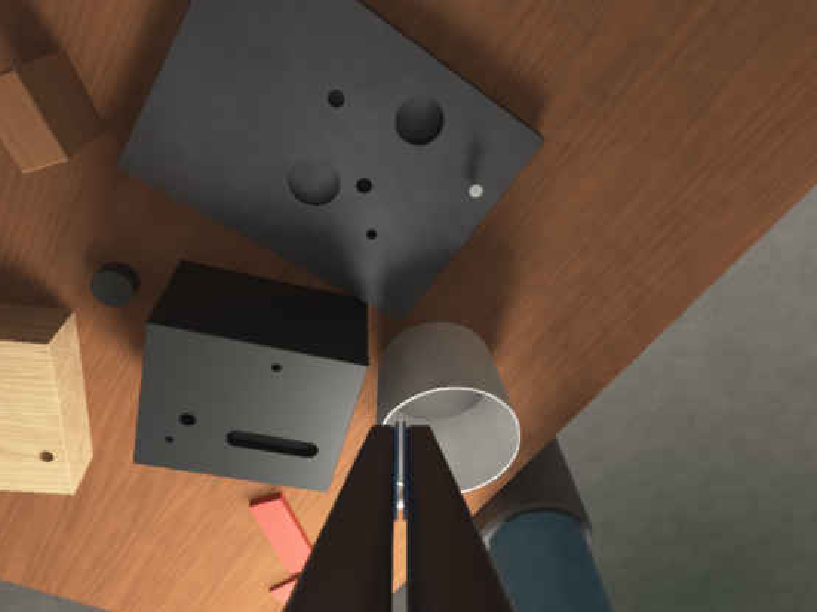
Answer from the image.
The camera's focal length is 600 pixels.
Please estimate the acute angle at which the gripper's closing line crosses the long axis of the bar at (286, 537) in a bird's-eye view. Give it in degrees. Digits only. 74
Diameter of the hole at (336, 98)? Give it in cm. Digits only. 0.8
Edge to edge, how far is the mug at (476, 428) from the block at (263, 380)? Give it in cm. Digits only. 1.6
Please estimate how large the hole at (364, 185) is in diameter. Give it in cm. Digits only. 0.8
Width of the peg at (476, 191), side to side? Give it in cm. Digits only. 0.7
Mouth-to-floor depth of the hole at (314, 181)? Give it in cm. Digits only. 0.5
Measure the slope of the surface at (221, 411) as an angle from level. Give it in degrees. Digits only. 0
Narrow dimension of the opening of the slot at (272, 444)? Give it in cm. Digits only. 1.2
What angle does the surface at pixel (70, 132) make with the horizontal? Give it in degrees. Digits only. 90
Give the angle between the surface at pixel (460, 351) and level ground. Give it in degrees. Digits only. 87
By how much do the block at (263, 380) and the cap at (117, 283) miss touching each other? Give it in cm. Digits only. 2.1
